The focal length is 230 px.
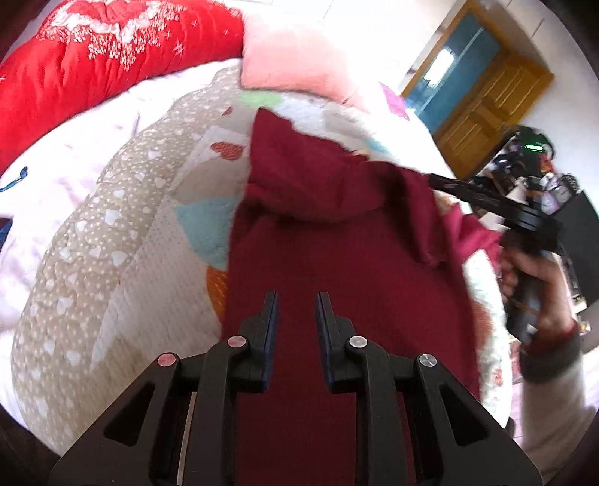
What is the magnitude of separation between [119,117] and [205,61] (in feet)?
1.034

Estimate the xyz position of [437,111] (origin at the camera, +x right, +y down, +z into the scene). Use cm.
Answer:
(196.9, -186.4, 237.1)

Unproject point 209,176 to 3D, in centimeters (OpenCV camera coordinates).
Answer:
(-9.7, -7.7, 23.9)

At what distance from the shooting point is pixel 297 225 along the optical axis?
0.230m

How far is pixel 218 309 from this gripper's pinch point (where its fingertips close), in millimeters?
72

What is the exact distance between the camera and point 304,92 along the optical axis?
44.6 centimetres

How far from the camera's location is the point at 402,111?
67.2 centimetres

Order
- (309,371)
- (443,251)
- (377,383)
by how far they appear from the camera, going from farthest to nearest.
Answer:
(443,251)
(309,371)
(377,383)

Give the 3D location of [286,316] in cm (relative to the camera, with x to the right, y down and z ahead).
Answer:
(-0.7, 5.6, 17.6)

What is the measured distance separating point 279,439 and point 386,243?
0.235 meters

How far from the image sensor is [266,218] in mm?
218

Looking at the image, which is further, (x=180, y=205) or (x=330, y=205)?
(x=330, y=205)

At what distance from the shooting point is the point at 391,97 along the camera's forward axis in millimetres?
695

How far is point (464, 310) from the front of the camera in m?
0.263

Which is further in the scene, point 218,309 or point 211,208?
point 211,208

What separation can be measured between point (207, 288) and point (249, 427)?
113 mm

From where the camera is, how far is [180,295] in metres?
0.161

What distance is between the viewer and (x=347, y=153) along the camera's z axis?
1.149 feet

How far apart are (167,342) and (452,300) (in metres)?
0.337

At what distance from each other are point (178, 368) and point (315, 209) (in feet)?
0.635

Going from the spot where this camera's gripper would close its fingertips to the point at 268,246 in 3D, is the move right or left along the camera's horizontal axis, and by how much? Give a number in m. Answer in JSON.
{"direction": "left", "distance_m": 0.024}

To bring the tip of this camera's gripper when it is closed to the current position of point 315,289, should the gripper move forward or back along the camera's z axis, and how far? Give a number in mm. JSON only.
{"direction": "forward", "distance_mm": 67}

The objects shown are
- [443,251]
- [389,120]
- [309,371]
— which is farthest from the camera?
[389,120]

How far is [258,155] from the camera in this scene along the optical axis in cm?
24.1

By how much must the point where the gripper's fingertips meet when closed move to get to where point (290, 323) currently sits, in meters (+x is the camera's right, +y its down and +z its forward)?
(-0.004, 0.027, 0.044)

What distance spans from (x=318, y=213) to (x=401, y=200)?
137 millimetres

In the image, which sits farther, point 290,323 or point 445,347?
point 445,347
